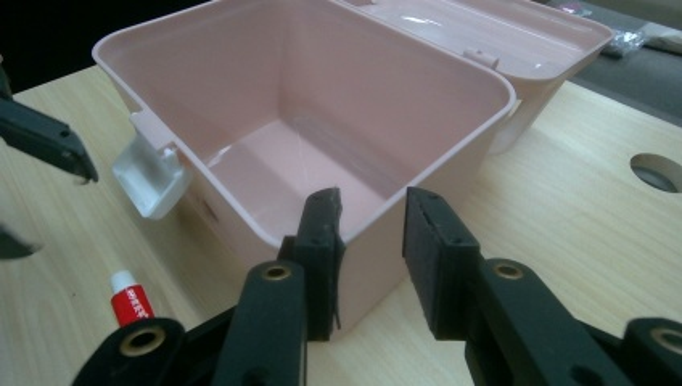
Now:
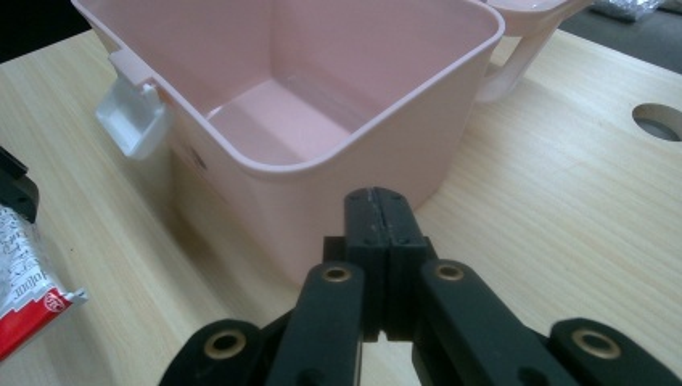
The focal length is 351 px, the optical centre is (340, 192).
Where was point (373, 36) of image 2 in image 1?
[383, 88]
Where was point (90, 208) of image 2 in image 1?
[94, 250]
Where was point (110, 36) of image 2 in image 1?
[130, 94]
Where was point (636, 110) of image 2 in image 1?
[633, 159]
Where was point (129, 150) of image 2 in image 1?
[146, 210]
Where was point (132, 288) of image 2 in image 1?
hidden
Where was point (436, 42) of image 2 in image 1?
[446, 101]
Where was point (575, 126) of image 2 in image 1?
[575, 175]
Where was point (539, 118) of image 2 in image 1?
[541, 165]
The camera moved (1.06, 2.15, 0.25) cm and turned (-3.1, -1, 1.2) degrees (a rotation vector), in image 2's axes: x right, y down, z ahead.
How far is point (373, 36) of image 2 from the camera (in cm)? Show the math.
Match in image 1: (383, 88)
Lens distortion: small
Without the rotation = (383, 88) rotated by (3.1, 1, -1.2) degrees = (388, 66)
Shift in y = 66 - 36 = 30 px
Pixels from centre = 66 - 192 = -126 px
Depth = (focal length × move down - pixels from centre × move ahead) / shift = (351 × 2.15 - (-126) × 0.25) / 30 = (754.65 - (-31.5)) / 30 = 786.15 / 30 = 26.2 cm
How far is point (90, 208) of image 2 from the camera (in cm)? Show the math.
Match in image 1: (94, 250)
Lens distortion: small
Without the rotation = (94, 250) rotated by (3.1, 1, -1.2) degrees = (106, 235)
Shift in y = 235 - 208 = 27 px
Pixels from centre = 235 - 192 = 43 px
Depth = (focal length × move down - pixels from centre × move ahead) / shift = (351 × 2.15 - 43 × 0.25) / 27 = (754.65 - 10.75) / 27 = 743.9 / 27 = 27.6 cm
